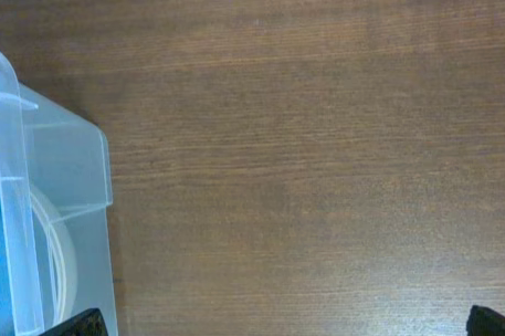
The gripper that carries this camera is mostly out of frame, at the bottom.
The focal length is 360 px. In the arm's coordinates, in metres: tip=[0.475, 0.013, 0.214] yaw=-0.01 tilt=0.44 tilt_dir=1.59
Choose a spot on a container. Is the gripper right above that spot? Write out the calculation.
Container: pixel (42, 203)
Where the gripper would land: (282, 240)
Offset right in the picture ≈ -0.139 m
Offset up in the picture ≈ 0.031 m
Picture right, in the arm's axes = (cos(yaw), sin(yaw)) = (cos(-0.01), sin(-0.01)) = (1.000, -0.010)
Picture up, in the arm's axes = (-sin(yaw), cos(yaw)) = (0.010, 1.000)
Move = offset right × picture right + offset up × picture up = -0.139 × (1.000, -0.010) + 0.031 × (0.010, 1.000) = (-0.139, 0.032) m
Target = tip + move = (0.475, 0.013) + (-0.139, 0.032) = (0.336, 0.045) m
Distance to move = √((-0.139)² + 0.032²) = 0.143 m
Lined up (within 0.02 m)? 0.143 ≥ 0.02, so no
